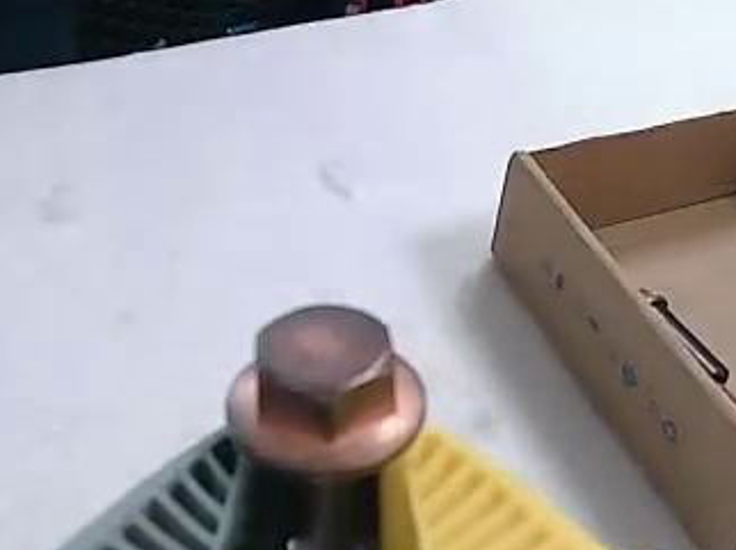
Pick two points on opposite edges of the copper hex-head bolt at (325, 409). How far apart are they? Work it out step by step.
Actual span ≈ 1.8 cm
Edges: (325, 306), (325, 475)
Apparent span = 475 - 306 = 169 px
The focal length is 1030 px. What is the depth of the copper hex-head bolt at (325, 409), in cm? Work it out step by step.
Depth = focal length × actual span / apparent span = 1030 × 1.8 / 169 = 11.0 cm
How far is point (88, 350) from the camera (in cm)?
36.0
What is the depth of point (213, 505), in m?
0.101
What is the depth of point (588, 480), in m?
0.340
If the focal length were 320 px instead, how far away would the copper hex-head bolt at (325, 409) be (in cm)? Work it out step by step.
Depth = focal length × actual span / apparent span = 320 × 1.8 / 169 = 3.4 cm
